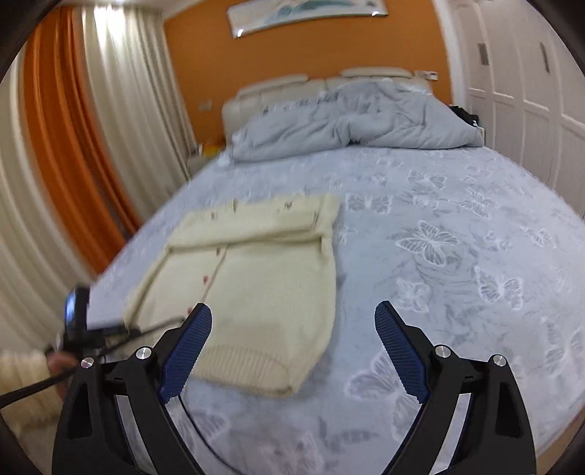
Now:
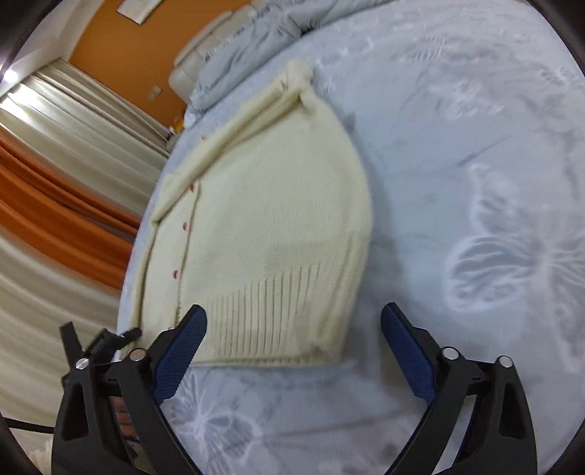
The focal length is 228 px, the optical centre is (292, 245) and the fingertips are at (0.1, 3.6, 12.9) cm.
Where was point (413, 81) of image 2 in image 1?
[392, 268]
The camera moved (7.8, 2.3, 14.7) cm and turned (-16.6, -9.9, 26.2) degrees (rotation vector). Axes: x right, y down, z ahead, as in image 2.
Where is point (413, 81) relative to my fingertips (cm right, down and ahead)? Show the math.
Match in image 1: (392, 268)
Lens distortion: too large to triangulate
Depth by eye ≈ 16.8 cm
Right of the camera ≈ 12.8 cm
Down from the camera ≈ -17.4 cm
Offset = (right, down, depth) - fingertips = (12.8, -17.4, 16.8) - (0.1, 3.6, 12.9) = (12.7, -21.0, 3.9) cm
Would the fingertips close on that exact spot? no
